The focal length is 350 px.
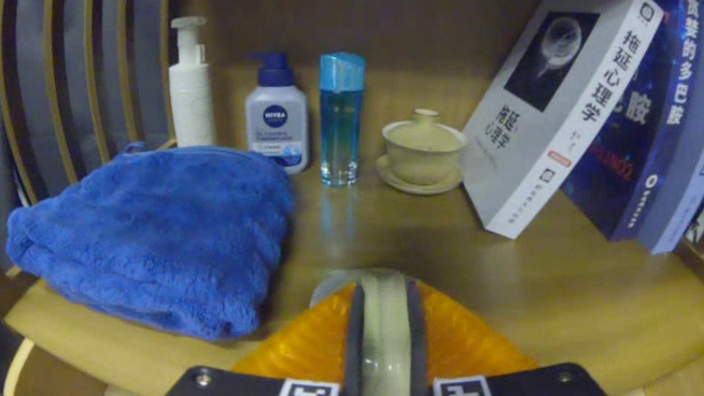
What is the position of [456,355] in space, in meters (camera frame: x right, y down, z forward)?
(0.027, 0.050, 0.084)

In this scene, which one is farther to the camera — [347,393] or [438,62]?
[438,62]

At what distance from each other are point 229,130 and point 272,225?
23.9 centimetres

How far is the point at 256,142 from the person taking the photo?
33.9cm

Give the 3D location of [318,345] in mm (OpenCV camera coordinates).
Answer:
(-11, 50, 95)

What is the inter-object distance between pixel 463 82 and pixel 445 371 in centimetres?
36.4

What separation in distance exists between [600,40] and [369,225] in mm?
251

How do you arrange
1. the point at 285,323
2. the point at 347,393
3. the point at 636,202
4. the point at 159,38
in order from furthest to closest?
1. the point at 159,38
2. the point at 636,202
3. the point at 285,323
4. the point at 347,393

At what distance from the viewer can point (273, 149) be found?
1.124ft

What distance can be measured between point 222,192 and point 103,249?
9.0 centimetres

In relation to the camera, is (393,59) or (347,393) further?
(393,59)

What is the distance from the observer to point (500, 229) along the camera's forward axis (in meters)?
0.265

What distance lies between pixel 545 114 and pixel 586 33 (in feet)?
0.289

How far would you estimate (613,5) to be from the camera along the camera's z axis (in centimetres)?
17.4

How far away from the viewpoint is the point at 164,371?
15.3 cm

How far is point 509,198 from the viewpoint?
24.9 cm

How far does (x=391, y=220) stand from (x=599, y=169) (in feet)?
0.676

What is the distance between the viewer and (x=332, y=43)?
1.134ft

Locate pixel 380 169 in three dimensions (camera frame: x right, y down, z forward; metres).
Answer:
(0.027, -0.032, 0.341)

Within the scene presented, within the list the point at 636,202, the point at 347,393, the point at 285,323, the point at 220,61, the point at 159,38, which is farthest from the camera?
the point at 220,61

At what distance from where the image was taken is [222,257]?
0.561 ft

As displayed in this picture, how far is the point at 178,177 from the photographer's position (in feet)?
0.757
